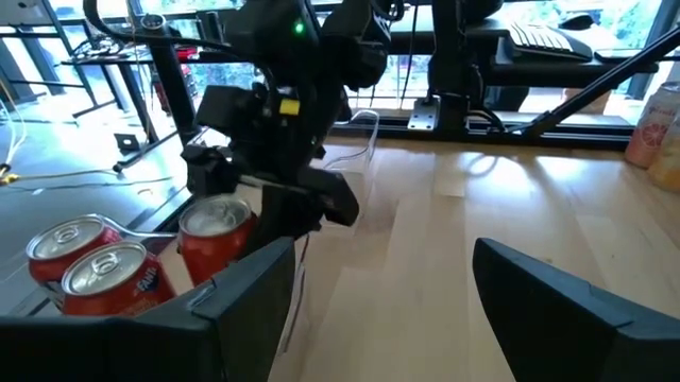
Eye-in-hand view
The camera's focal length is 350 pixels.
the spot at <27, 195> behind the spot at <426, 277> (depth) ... 187.3 centimeters.
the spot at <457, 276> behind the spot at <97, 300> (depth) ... 14.9 centimeters.
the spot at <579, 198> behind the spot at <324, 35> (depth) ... 16.4 centimeters.
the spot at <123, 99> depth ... 337.2 centimeters.
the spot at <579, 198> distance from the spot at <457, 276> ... 24.2 centimeters.
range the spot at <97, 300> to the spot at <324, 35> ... 27.4 centimeters.
